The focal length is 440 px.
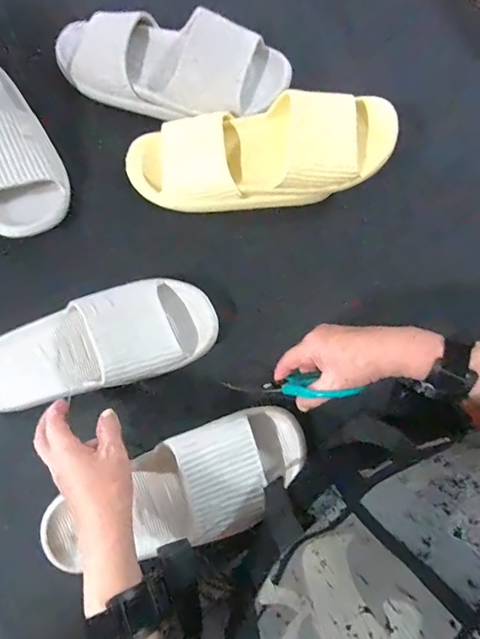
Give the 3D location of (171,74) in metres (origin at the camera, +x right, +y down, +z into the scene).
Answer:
(-0.088, -0.313, 0.562)

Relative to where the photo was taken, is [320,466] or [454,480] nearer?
[454,480]

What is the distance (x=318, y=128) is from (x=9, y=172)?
36.1 centimetres

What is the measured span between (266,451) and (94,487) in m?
0.20

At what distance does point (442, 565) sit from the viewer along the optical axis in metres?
0.22

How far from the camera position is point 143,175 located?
56.6 centimetres

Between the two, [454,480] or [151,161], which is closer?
[454,480]

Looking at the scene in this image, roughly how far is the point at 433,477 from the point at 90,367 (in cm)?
37.3

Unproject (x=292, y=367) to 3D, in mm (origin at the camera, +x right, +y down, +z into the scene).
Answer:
(55, 50, 459)

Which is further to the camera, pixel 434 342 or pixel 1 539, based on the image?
pixel 1 539

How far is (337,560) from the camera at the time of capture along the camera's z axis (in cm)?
25.5

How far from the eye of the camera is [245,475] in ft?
1.49

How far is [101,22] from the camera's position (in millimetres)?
584

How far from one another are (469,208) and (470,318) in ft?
0.88

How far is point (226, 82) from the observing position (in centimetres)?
54.7

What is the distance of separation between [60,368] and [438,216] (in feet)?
2.84

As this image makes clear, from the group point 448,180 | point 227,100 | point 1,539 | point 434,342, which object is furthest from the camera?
point 448,180

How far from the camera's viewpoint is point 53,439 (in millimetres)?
402

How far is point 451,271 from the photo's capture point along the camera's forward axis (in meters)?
1.03

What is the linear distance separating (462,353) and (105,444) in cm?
32.3

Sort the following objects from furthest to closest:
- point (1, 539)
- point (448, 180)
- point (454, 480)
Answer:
point (448, 180) > point (1, 539) > point (454, 480)

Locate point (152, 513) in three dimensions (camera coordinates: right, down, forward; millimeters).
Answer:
(-94, 208, 472)

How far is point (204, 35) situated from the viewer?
1.788 feet
